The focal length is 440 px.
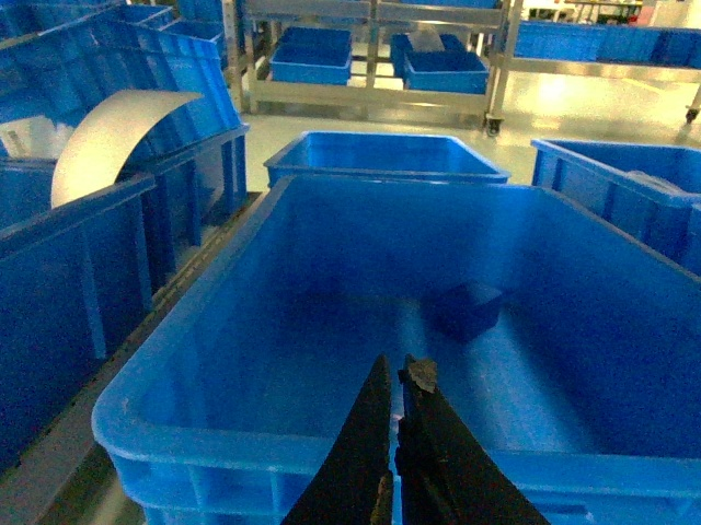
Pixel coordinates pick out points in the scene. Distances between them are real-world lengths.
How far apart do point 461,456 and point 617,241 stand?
0.374 m

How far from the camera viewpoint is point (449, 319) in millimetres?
500

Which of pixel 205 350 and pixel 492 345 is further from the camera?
pixel 492 345

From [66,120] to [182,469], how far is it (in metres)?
0.532

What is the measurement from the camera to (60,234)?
1.145 feet

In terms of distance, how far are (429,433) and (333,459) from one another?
0.017m

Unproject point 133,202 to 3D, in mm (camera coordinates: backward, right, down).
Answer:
(-458, -237, -74)

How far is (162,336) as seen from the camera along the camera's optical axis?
0.659ft

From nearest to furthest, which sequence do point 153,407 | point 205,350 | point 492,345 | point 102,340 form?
1. point 153,407
2. point 205,350
3. point 102,340
4. point 492,345

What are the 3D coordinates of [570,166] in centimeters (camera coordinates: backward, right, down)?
(-77.5, 36.7, -18.8)

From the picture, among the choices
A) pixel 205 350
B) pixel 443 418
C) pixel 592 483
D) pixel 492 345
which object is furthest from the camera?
pixel 492 345

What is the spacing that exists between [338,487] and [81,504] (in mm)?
322

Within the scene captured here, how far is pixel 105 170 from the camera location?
44.1 cm

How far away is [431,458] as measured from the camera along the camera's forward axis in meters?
0.073

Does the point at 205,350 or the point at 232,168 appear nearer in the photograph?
the point at 205,350

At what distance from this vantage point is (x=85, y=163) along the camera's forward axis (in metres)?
0.452

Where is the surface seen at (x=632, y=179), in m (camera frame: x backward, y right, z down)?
(-0.584, 0.360, -0.125)

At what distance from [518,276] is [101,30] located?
1.859 feet

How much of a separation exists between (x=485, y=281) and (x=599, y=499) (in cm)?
43.1

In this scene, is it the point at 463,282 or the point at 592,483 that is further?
the point at 463,282

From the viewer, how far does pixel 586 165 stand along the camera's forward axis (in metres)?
0.700

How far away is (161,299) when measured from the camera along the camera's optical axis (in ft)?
1.783

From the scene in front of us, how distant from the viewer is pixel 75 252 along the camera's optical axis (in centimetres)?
37.1
